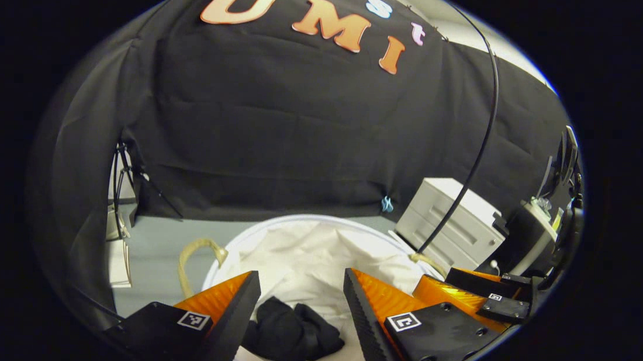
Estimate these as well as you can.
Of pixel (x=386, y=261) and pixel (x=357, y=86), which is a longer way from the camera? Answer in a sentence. Pixel (x=357, y=86) is further away.
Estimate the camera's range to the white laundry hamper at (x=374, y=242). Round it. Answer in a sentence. I'd say 36 cm.
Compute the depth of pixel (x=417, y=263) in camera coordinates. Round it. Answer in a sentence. Pixel (x=417, y=263) sits about 30 cm away.
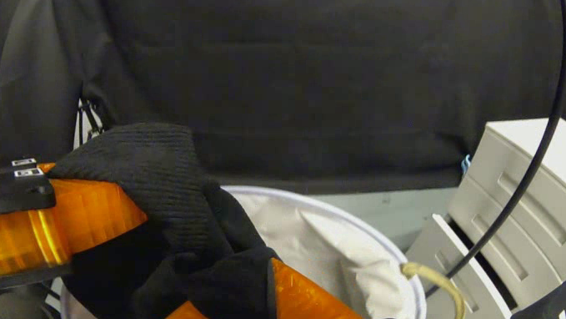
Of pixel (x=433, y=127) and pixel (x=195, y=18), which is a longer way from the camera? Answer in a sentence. Pixel (x=433, y=127) is further away.
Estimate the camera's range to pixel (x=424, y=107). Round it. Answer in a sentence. I'd say 98 cm.
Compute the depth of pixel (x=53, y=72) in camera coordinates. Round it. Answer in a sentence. Pixel (x=53, y=72) sits about 62 cm away.
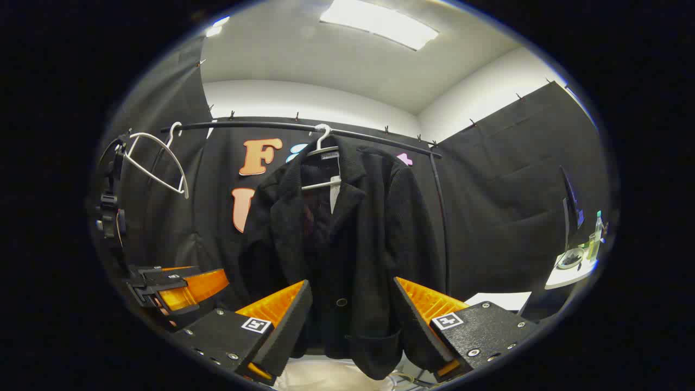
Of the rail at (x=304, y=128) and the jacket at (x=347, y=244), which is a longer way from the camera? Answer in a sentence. The rail is further away.
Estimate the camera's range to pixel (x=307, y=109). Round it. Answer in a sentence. I'd say 210 cm.
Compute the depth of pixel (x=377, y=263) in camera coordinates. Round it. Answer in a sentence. Pixel (x=377, y=263) sits about 26 cm away.
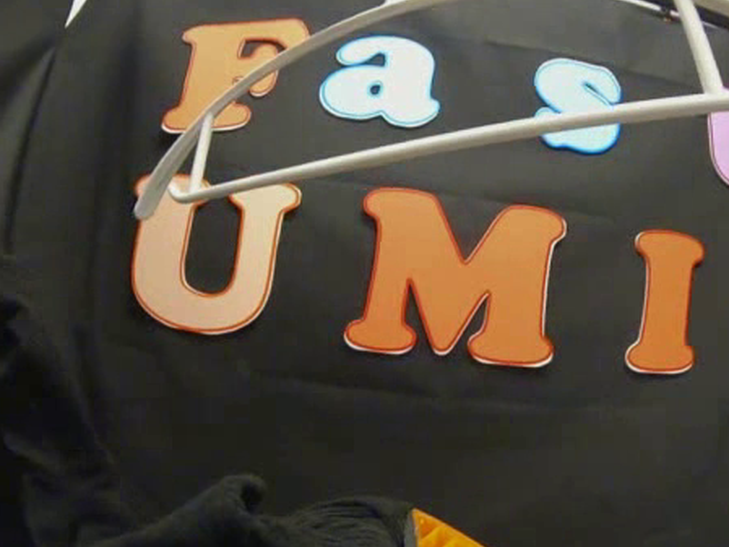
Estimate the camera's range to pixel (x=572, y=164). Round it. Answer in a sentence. I'd say 91 cm.
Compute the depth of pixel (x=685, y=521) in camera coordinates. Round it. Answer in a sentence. Pixel (x=685, y=521) sits about 81 cm away.
